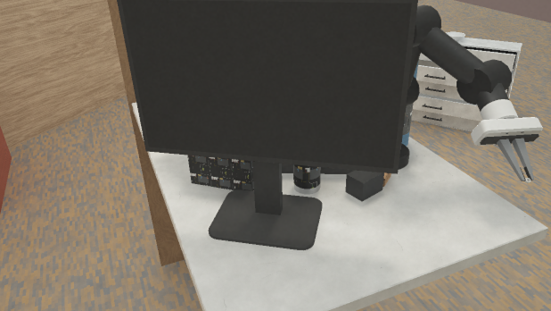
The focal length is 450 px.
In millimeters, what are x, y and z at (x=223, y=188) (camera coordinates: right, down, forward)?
(-124, 77, 1067)

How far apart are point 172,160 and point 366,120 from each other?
1.954ft

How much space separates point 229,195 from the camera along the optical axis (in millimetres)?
1027

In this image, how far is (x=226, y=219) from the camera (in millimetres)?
950

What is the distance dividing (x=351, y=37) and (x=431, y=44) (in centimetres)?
30.2

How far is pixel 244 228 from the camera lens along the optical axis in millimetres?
922

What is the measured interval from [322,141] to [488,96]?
0.396 metres

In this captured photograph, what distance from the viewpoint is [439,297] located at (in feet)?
5.651

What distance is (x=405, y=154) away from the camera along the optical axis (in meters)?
1.114

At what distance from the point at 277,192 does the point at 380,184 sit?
25.5cm

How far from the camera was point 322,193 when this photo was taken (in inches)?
40.91

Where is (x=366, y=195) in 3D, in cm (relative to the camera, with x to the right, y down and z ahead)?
(20.5, 8.9, 100.8)

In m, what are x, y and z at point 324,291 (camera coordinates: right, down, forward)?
(0.084, 0.236, 0.782)

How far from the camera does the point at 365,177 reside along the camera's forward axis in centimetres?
100.2

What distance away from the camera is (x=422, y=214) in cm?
95.9

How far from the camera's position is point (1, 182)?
240.8 centimetres

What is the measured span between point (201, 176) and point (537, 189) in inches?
77.75
